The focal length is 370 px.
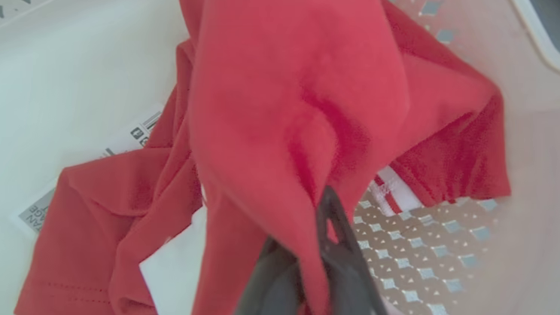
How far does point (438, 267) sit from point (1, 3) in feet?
0.722

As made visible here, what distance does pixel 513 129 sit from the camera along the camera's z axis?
0.466 ft

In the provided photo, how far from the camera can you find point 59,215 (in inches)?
7.08

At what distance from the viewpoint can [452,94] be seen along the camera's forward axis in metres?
0.142

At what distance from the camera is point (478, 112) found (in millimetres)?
144

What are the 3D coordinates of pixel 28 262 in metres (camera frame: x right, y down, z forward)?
(-0.125, 0.052, 0.182)

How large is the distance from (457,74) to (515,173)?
0.159 ft

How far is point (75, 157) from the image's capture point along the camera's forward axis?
0.192 meters

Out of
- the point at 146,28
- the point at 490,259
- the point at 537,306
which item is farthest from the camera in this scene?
the point at 146,28

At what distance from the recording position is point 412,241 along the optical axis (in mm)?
163

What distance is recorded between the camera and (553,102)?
0.422 feet

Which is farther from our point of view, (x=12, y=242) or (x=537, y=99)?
(x=12, y=242)

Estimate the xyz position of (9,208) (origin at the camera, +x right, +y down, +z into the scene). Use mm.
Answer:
(-131, 25, 180)

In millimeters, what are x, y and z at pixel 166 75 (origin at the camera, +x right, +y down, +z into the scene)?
(-63, -46, 213)

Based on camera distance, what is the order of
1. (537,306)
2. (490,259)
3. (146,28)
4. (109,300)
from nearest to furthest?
1. (537,306)
2. (490,259)
3. (109,300)
4. (146,28)

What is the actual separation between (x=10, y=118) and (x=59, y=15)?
5.5cm

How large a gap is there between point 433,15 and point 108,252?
0.605 ft

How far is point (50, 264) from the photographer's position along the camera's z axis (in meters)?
0.176

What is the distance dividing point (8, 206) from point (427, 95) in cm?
20.0

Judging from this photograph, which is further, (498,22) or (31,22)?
(31,22)

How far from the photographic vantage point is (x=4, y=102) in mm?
181

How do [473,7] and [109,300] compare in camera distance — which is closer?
[473,7]

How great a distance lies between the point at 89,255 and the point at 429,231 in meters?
0.164
